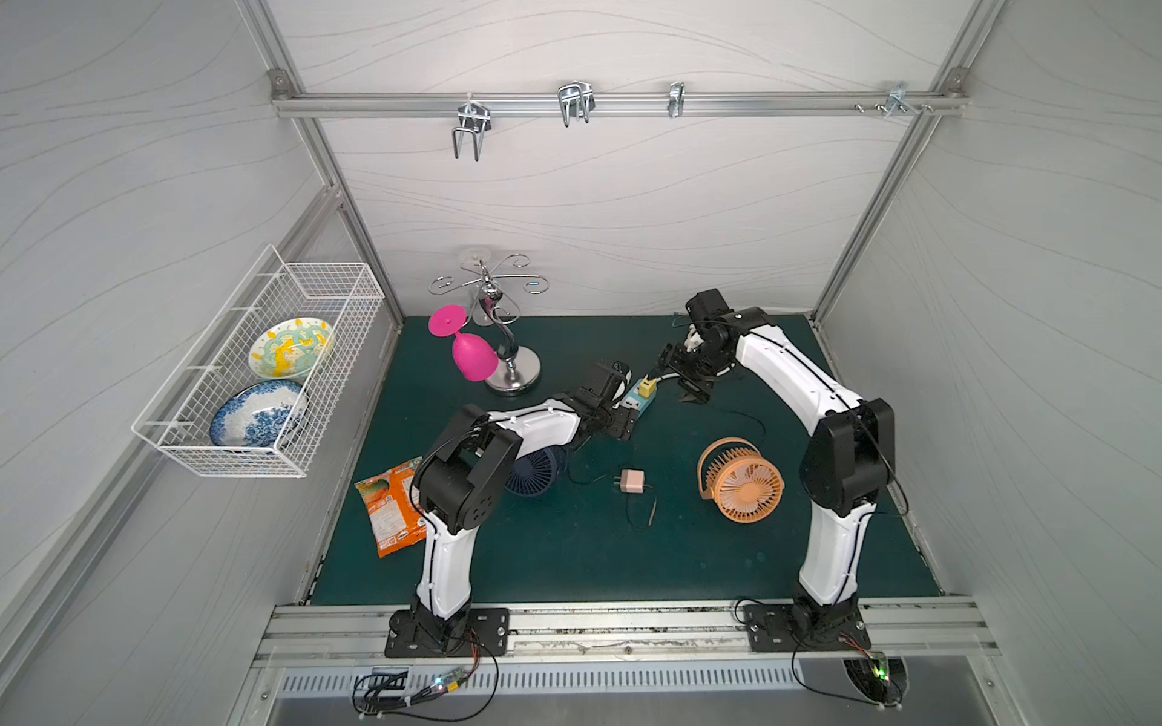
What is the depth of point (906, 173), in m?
0.928
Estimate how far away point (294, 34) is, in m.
0.766
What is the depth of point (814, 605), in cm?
65.2
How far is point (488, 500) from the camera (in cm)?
53.5
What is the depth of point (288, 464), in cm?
57.2
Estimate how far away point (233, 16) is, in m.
0.709
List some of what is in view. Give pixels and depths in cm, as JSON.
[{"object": "aluminium front frame rail", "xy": [299, 637], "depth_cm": 76.0}, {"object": "chrome glass holder stand", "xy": [518, 368], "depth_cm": 111.9}, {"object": "magenta plastic wine glass", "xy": [474, 358], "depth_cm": 92.7}, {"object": "black right base cable", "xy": [879, 670], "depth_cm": 73.0}, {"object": "black orange fan cable", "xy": [748, 414], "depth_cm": 103.5}, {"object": "small flat metal hook", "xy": [675, 104], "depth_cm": 80.0}]
